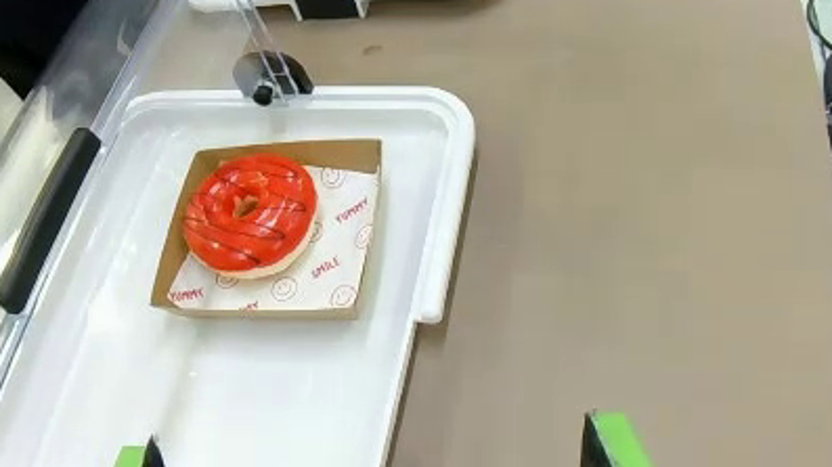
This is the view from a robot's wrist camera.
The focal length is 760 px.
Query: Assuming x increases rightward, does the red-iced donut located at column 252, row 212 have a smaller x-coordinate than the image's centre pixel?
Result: Yes.
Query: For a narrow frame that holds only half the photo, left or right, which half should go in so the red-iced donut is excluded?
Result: Right.
